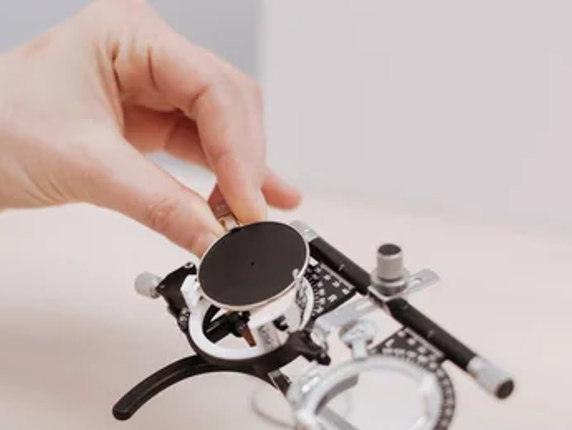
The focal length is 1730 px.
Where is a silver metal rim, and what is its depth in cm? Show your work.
Location: (341, 382)
Endpoints: (293, 417), (443, 401)
Span in pixels = sqrt((443 - 293)^2 + (417 - 401)^2) = 151 px
True span ≈ 4.7 cm
Distance = focal length * true span / span in pixels = 1730 * 4.7 / 151 = 53.8 cm
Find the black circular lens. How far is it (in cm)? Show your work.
Location: (252, 265)
Endpoints: (202, 288), (303, 240)
Span in pixels = sqrt((303 - 202)^2 + (288 - 240)^2) = 112 px
True span ≈ 3.8 cm
Distance = focal length * true span / span in pixels = 1730 * 3.8 / 112 = 58.7 cm
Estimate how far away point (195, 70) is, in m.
0.698
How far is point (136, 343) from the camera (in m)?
0.698
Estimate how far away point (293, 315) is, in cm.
56.9
